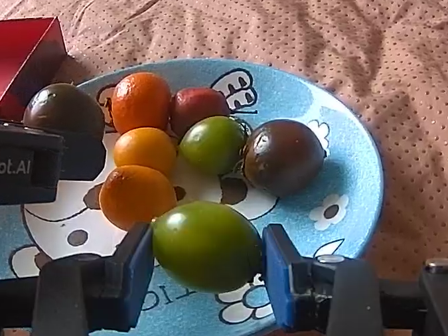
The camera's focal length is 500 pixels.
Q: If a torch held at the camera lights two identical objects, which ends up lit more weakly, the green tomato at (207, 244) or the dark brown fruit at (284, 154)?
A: the dark brown fruit
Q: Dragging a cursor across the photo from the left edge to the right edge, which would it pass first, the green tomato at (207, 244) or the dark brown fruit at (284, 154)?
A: the green tomato
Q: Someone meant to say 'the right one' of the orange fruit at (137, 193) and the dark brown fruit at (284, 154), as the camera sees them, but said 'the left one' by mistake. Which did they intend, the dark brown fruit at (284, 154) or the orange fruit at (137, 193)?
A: the dark brown fruit
